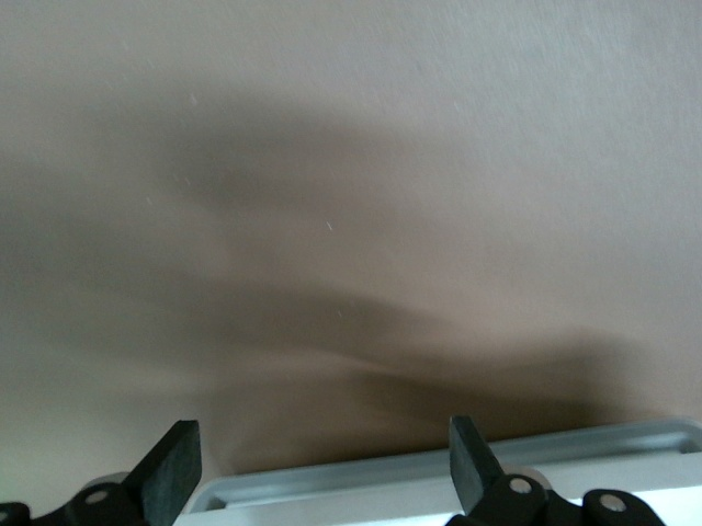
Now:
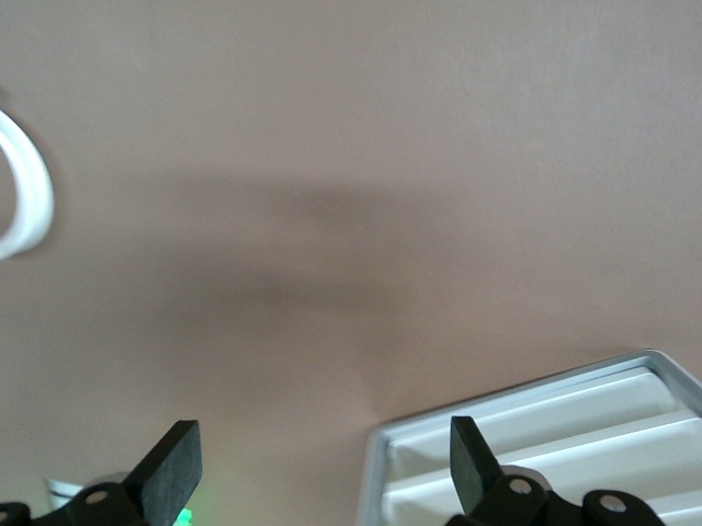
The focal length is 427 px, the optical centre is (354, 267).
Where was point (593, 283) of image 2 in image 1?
[628, 293]
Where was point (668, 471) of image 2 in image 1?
out of view
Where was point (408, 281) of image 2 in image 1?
[282, 234]
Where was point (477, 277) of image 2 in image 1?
[417, 248]
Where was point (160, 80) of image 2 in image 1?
out of view
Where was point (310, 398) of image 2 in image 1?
[94, 416]
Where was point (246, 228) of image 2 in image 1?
out of view
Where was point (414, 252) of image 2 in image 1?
[299, 177]
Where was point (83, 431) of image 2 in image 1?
out of view
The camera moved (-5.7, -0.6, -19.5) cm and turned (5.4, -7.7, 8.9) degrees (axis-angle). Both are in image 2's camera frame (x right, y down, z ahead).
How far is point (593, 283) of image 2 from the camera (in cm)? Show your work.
In image 1: (628, 293)
Lens distortion: small
Without the rotation = (628, 293) rotated by (-5.4, 7.7, -8.9) degrees = (723, 286)
Shift in x = 723 - 593 = 130 px
Pixels from centre = 723 - 354 = 369 px
Depth = (focal length * move right - pixels from centre * move ahead) / shift = (427 * (-5.7) - 369 * (-19.5)) / 130 = (-2433.9 - (-7195.5)) / 130 = 4761.6 / 130 = 36.6 cm
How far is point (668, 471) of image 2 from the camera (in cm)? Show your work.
In image 1: out of view, so can't triangulate
Depth by eye ≈ 29.6 cm
